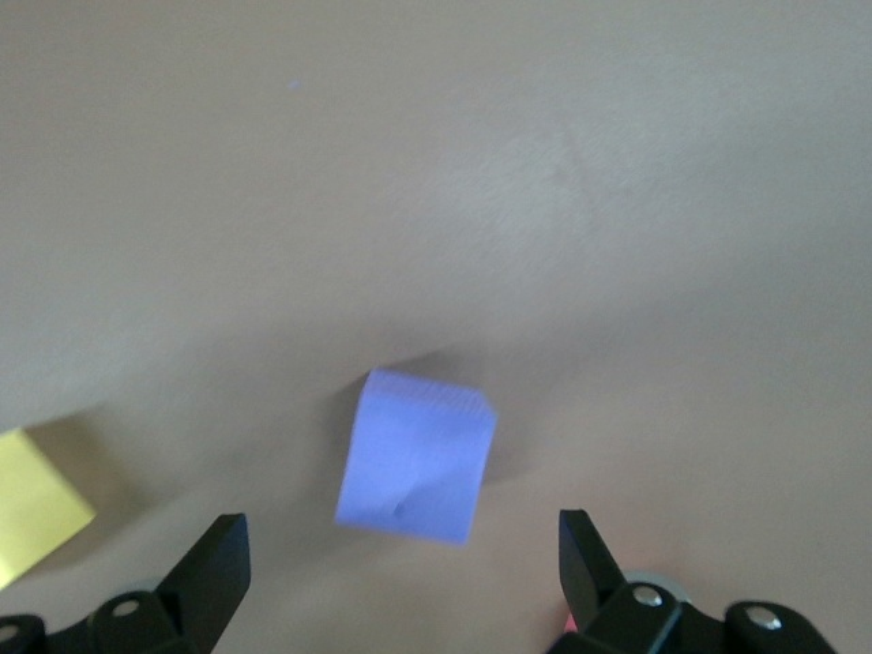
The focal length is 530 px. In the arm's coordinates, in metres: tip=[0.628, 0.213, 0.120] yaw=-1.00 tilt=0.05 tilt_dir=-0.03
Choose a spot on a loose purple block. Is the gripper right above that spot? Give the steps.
Loose purple block: pixel (416, 458)
Going straight down, the gripper lands at: (408, 456)
Error right in the image ≈ 0.003 m
Error up in the image ≈ -0.002 m
Image right, in the arm's axes = (cos(yaw), sin(yaw)) = (cos(-1.00), sin(-1.00)) = (0.540, -0.841)
Image up, in the arm's axes = (-sin(yaw), cos(yaw)) = (0.841, 0.540)
Move = error right × image right + error up × image up = 0.003 × (0.540, -0.841) + (-0.002) × (0.841, 0.540) = (0.000, -0.004) m
Goal = tip + move = (0.628, 0.213) + (0.000, -0.004) = (0.628, 0.209) m
Length of the move = √(0.000² + (-0.004)²) = 0.004 m
Lined up (within 0.02 m)? 0.004 < 0.02, so yes
